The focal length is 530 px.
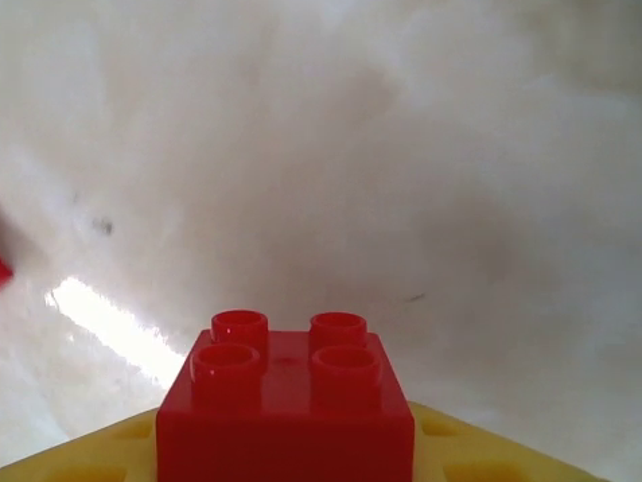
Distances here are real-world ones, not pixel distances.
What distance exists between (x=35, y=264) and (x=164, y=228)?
35 millimetres

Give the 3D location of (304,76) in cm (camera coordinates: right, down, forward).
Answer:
(-0.4, -3.8, 12.2)

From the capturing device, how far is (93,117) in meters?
0.124

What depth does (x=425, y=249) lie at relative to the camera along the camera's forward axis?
0.412ft

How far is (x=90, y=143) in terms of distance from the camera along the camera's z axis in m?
0.125

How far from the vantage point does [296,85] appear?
12.2 centimetres

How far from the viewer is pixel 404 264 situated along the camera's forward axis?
12.6cm

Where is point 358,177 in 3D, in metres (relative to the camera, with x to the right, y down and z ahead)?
(0.009, -0.015, 0.124)

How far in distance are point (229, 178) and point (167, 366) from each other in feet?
0.162

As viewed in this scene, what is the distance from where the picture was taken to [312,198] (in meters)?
0.125

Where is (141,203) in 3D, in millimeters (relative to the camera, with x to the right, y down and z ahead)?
(-44, -9, 126)

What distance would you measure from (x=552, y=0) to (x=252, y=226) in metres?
0.084

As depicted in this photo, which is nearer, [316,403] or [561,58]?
[316,403]

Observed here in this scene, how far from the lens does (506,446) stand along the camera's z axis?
77 mm

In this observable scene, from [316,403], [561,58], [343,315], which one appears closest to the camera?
[316,403]

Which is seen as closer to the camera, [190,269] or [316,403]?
[316,403]

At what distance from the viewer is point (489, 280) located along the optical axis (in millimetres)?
126

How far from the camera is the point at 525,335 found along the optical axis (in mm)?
127

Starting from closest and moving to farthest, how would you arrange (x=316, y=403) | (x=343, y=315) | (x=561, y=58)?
(x=316, y=403) → (x=343, y=315) → (x=561, y=58)

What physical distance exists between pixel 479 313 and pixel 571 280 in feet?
0.072

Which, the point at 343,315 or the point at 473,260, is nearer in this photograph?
the point at 343,315
